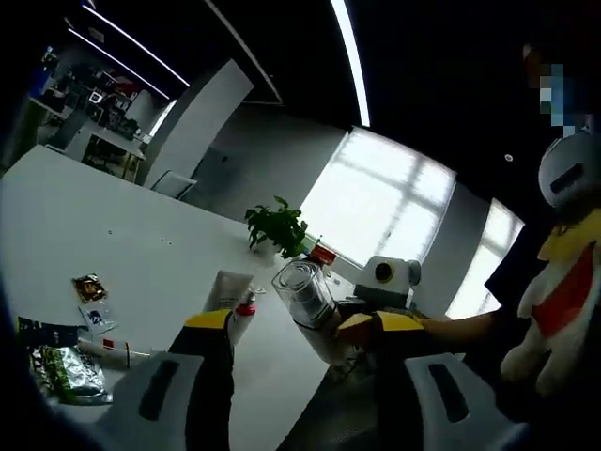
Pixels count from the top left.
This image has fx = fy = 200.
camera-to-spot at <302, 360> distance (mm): 400
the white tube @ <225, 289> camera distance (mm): 229
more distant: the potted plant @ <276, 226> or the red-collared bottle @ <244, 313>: potted plant
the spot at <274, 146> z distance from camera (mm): 3048
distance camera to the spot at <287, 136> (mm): 3018
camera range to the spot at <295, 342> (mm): 464
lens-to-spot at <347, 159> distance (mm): 2721
